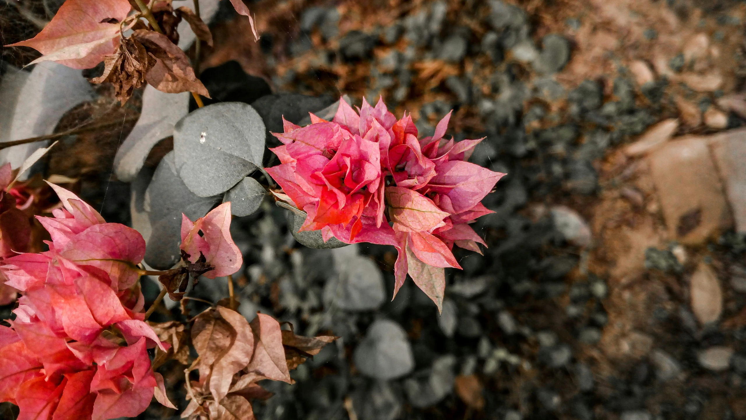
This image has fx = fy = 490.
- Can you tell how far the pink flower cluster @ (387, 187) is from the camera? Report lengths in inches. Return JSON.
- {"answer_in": 7.4}
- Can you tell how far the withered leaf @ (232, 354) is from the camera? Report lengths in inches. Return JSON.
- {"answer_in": 7.9}
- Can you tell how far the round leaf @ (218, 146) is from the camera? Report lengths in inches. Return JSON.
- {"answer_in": 8.3}
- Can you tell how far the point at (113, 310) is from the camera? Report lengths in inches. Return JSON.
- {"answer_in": 6.8}
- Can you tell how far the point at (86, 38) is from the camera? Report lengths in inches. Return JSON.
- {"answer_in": 7.5}
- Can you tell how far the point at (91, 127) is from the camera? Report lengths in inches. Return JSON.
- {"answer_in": 8.7}
